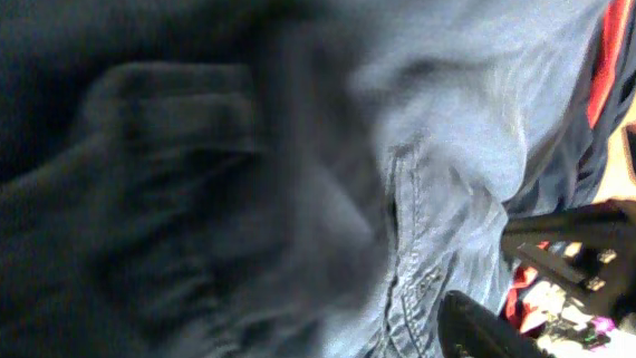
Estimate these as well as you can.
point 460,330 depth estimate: 81 millimeters.
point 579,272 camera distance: 242 millimeters.
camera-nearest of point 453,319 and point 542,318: Point 453,319.
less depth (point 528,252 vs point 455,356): Point 455,356.
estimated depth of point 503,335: 67 millimeters.
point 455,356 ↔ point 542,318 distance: 563 millimeters.
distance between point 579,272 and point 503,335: 230 millimeters.
